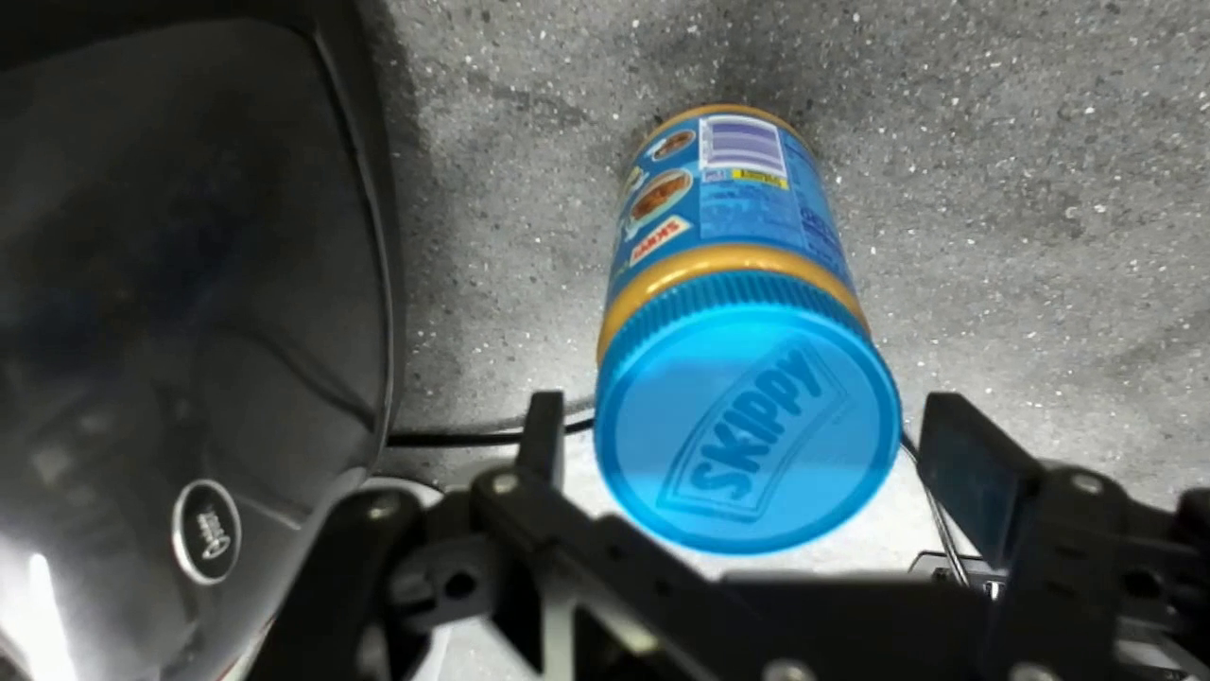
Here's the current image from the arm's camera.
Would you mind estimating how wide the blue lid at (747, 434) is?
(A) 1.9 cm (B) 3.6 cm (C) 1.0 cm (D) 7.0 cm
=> D
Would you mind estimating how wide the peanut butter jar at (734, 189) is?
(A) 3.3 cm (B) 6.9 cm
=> B
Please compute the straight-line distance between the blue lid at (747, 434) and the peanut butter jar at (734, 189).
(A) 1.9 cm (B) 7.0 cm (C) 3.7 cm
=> B
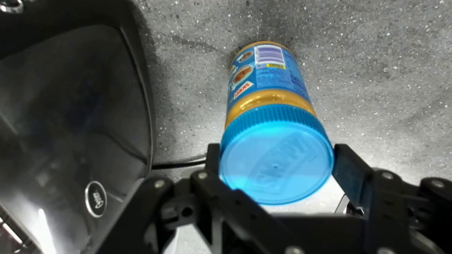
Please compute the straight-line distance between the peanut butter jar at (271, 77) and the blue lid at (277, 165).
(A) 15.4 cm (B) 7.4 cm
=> B
